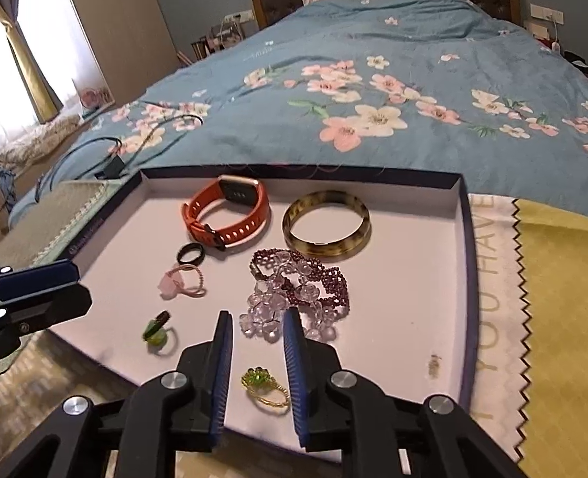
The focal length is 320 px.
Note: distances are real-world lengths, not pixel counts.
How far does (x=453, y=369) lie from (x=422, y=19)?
1.64 m

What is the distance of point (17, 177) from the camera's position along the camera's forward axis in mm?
1440

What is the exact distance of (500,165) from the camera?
0.36 metres

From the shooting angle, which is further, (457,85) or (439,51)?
(439,51)

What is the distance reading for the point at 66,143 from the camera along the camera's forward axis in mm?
1725

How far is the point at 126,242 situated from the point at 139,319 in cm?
9.7

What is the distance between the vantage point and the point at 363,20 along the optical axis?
1.31 meters

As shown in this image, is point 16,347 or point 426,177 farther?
point 426,177

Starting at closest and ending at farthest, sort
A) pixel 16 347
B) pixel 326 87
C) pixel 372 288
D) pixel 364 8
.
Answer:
pixel 16 347, pixel 372 288, pixel 326 87, pixel 364 8

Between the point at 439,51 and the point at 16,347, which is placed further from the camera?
the point at 439,51

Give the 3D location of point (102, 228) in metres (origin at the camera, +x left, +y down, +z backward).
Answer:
(0.177, -0.010, -0.263)

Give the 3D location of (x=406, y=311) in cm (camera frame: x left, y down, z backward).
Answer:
(-6.4, 4.0, -17.1)

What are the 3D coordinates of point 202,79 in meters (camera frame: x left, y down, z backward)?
(0.319, -0.585, -1.037)

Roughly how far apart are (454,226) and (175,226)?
0.22 m

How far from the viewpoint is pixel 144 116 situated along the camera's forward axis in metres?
0.89

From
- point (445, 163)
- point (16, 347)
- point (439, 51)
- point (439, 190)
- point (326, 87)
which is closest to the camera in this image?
point (16, 347)

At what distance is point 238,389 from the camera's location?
15.4cm

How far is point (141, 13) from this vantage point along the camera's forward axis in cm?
197.0

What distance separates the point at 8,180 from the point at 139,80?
132.2 cm

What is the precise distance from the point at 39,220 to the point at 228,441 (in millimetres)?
407

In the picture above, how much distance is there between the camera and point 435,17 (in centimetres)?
117.9

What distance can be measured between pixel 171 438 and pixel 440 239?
19.6 cm

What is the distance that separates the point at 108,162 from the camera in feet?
2.17
